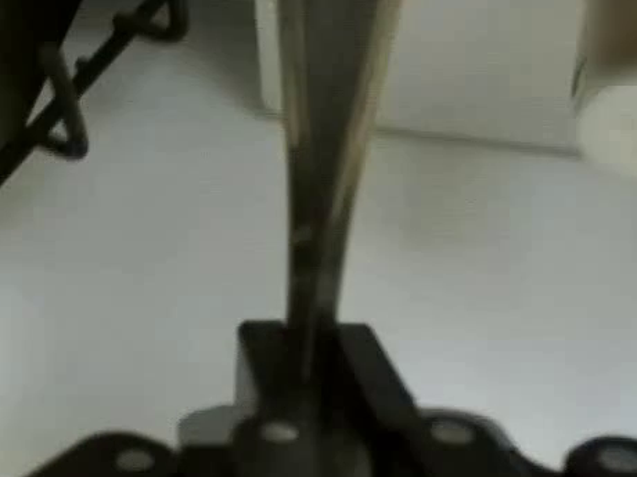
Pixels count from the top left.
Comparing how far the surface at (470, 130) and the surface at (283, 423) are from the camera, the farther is the surface at (470, 130).
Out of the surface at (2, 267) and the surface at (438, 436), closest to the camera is the surface at (438, 436).
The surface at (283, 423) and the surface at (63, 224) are 295 millimeters apart.
